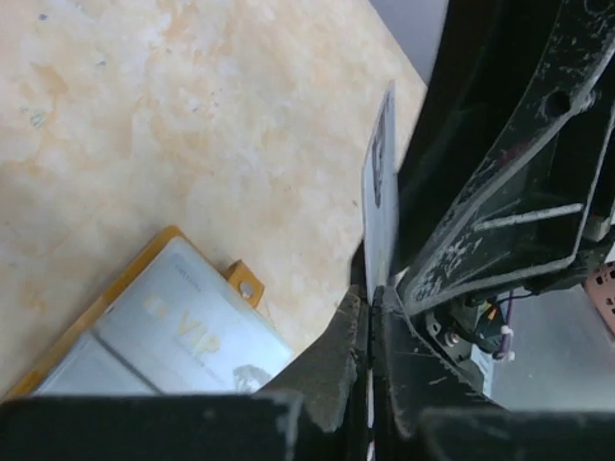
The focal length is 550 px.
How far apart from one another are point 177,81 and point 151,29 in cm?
3.6

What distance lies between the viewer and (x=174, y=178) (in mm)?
326

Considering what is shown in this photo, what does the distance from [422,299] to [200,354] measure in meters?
0.146

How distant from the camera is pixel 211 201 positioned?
34.0 cm

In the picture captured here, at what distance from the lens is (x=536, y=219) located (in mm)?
183

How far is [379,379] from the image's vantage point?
8.7 cm

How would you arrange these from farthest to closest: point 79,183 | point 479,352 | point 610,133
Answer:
1. point 479,352
2. point 79,183
3. point 610,133

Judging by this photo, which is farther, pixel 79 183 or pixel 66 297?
pixel 79 183

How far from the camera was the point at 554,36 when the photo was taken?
165 mm

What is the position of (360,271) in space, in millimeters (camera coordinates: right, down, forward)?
(17, 13, 177)

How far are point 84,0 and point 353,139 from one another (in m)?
0.242

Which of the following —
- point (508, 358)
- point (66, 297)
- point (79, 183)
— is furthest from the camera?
point (508, 358)

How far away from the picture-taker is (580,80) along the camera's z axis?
0.159 metres

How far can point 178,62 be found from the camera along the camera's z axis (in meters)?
0.363

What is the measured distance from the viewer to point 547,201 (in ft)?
0.621

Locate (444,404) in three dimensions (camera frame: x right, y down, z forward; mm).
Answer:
(19, 24, 73)

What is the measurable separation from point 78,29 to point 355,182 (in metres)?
0.235

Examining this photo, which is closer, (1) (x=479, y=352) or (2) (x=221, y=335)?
(2) (x=221, y=335)

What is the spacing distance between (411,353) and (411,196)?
91 millimetres

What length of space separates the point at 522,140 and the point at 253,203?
22.5 centimetres

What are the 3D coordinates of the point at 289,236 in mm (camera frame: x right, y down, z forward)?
(-11, 4, 379)

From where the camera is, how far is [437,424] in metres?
0.033
